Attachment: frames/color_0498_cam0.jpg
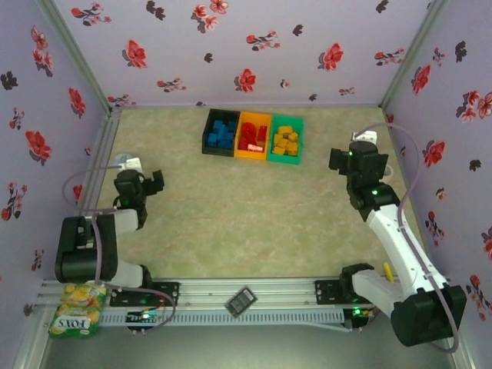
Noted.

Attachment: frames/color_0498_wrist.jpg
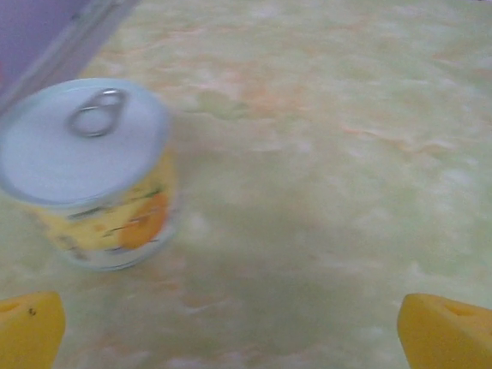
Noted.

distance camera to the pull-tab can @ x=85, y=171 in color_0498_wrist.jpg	134 mm
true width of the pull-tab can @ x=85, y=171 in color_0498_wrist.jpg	95 mm
